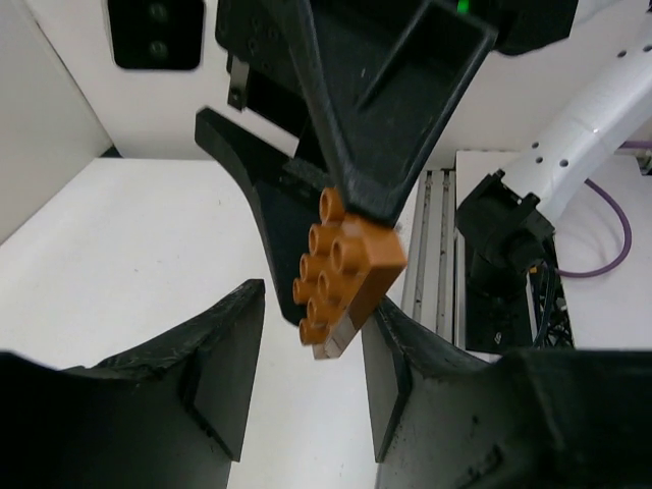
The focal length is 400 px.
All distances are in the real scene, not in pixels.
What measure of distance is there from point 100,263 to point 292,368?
373 millimetres

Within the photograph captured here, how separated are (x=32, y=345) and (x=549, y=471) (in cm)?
65.1

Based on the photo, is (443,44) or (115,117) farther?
(115,117)

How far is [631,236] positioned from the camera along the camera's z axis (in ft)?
1.63

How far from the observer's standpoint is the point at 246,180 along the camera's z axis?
7.09 inches

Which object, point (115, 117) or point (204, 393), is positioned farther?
point (115, 117)

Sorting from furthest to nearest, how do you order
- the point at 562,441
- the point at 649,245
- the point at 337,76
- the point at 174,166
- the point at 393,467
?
the point at 174,166 > the point at 649,245 > the point at 337,76 > the point at 393,467 > the point at 562,441

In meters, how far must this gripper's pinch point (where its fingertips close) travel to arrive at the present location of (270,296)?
0.39

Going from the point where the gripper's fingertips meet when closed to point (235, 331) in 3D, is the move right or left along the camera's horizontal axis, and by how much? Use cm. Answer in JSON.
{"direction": "left", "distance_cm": 1.9}

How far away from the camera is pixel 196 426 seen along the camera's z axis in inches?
3.07

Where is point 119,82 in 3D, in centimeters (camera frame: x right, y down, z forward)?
(-39.5, -31.9, 75.9)

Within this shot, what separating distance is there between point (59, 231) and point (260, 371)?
482 millimetres

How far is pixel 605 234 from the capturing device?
1.762 feet

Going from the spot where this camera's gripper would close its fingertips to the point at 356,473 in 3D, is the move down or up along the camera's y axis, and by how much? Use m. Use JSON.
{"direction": "down", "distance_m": 0.197}

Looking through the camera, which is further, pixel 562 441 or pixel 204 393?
pixel 204 393

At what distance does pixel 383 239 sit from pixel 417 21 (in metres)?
0.07

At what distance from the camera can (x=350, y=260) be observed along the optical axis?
0.310 feet

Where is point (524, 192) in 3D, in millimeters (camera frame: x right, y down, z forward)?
(189, -54, 380)

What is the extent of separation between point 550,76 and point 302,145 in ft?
1.82

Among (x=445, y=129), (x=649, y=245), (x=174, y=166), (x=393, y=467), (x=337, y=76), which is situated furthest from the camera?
(x=174, y=166)

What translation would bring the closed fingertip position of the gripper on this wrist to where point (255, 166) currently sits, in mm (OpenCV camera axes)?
(-26, -54, 32)

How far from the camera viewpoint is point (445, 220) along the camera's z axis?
61.6 cm

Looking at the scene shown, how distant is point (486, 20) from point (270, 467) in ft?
1.33

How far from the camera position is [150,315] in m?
0.54

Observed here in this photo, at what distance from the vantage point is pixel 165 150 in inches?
33.97

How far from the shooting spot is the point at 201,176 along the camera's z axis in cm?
75.4

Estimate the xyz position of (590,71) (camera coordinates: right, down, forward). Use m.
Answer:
(0.377, -0.251, 0.563)
